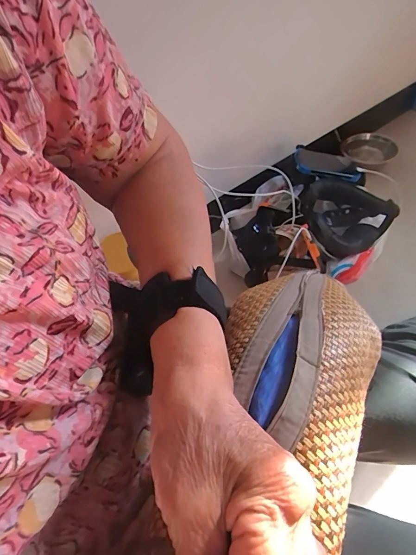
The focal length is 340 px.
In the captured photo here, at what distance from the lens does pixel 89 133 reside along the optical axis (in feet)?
0.68

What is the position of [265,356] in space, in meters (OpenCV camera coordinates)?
(0.041, 0.056, 0.243)

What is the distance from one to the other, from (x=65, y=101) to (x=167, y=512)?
206 millimetres

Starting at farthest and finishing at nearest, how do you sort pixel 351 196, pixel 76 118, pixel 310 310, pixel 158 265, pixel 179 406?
pixel 351 196 → pixel 310 310 → pixel 158 265 → pixel 76 118 → pixel 179 406

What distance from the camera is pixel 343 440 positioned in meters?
0.21

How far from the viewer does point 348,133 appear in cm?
115.2

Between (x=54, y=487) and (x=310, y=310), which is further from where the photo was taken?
(x=310, y=310)

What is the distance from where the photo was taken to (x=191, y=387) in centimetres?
16.7

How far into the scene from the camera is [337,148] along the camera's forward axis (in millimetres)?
1107

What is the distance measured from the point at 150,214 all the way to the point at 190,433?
0.478ft

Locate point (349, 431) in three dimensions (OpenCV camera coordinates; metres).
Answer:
(0.091, 0.099, 0.219)

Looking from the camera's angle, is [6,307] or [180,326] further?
[180,326]

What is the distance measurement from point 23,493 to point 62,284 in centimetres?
10.0

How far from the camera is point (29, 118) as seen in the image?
0.17 metres

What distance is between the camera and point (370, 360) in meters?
0.27

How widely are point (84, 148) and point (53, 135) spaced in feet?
0.06

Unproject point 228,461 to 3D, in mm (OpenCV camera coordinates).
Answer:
(9, 77, 142)

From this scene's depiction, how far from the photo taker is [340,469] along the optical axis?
0.666 feet

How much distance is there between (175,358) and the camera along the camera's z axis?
0.596 ft

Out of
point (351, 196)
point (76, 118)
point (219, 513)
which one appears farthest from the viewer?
point (351, 196)

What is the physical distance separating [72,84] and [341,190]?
732 mm

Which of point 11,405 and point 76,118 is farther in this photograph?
point 76,118

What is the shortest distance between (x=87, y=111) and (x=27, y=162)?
0.06m
